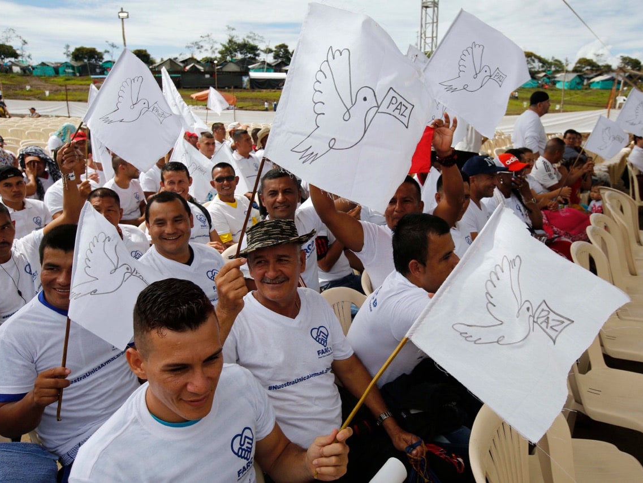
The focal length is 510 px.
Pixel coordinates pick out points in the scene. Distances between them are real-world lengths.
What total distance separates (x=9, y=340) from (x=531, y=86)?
4310 cm

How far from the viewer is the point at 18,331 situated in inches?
87.8

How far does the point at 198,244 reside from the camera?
3531 mm

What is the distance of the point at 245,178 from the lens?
7.90 m

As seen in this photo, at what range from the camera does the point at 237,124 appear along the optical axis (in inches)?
545

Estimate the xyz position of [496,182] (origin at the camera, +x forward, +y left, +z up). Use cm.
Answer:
(496, -170, 57)

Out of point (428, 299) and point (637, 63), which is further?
point (637, 63)

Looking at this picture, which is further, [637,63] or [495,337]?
[637,63]

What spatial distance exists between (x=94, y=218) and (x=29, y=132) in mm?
16411

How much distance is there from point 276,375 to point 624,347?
270cm

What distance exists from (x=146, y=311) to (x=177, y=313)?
116mm

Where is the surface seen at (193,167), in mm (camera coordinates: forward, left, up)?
(6949, 1719, 997)

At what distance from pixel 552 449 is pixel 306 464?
1105mm

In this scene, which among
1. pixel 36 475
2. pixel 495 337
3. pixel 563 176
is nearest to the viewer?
pixel 495 337

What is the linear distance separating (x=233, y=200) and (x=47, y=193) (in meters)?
1.84

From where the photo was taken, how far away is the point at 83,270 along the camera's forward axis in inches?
86.7

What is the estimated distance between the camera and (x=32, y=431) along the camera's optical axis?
2331 mm

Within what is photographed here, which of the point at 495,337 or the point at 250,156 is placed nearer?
the point at 495,337

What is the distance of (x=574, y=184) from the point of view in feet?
24.9

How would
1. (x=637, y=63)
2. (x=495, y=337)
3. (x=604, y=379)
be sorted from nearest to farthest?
(x=495, y=337) → (x=604, y=379) → (x=637, y=63)

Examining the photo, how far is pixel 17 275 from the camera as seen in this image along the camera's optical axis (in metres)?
3.43

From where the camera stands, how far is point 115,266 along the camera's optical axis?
92.2 inches

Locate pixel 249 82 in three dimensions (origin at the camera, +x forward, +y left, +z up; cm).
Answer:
(4229, 589, 1300)
